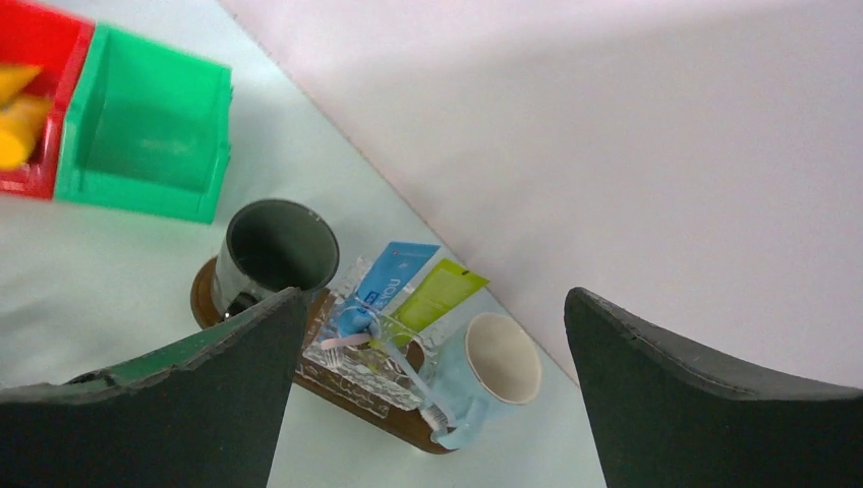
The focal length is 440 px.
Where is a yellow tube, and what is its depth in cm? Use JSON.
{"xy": [25, 112], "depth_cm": 35.7}
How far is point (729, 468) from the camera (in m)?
0.067
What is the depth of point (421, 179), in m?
0.626
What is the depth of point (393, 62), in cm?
57.7
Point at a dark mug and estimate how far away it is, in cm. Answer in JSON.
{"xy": [277, 256], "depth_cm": 40.8}
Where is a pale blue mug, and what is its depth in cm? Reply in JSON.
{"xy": [493, 366], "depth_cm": 39.8}
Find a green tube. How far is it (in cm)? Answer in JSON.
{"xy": [451, 284], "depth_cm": 35.5}
